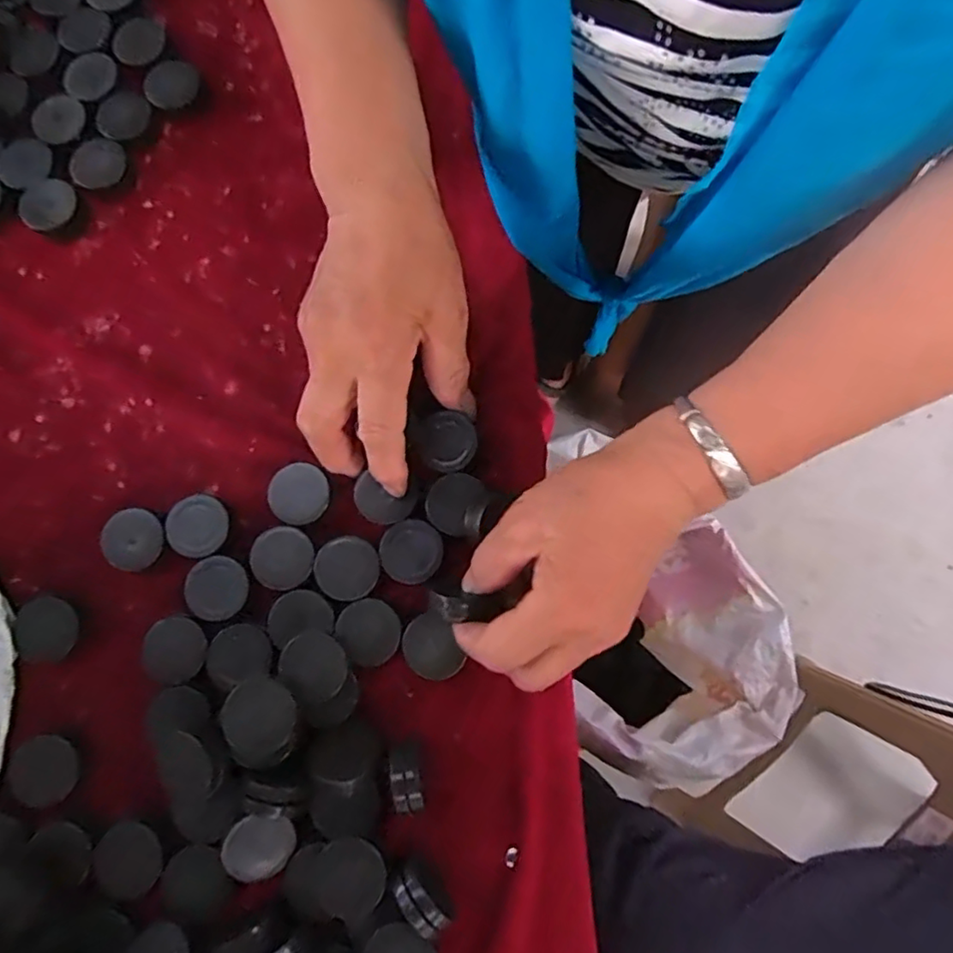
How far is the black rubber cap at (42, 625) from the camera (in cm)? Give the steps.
Edges: (46, 594), (46, 663)
Real size ≈ 3.5 cm
Size in pixels = 663 - 594 = 69 px
Focal length ≈ 620 px
Depth = focal length * real size / size in pixels = 620 * 3.5 / 69 = 31.4 cm
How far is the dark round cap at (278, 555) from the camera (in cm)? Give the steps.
Edges: (282, 526), (282, 592)
Real size ≈ 3.4 cm
Size in pixels = 592 - 526 = 66 px
Depth = focal length * real size / size in pixels = 620 * 3.4 / 66 = 31.9 cm
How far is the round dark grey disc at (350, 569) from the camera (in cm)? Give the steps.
Edges: (313, 569), (380, 569)
Real size ≈ 3.4 cm
Size in pixels = 380 - 313 = 67 px
Depth = focal length * real size / size in pixels = 620 * 3.4 / 67 = 31.5 cm
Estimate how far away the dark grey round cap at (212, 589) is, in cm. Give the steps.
Edges: (217, 555), (217, 622)
Real size ≈ 3.4 cm
Size in pixels = 622 - 555 = 67 px
Depth = focal length * real size / size in pixels = 620 * 3.4 / 67 = 31.5 cm
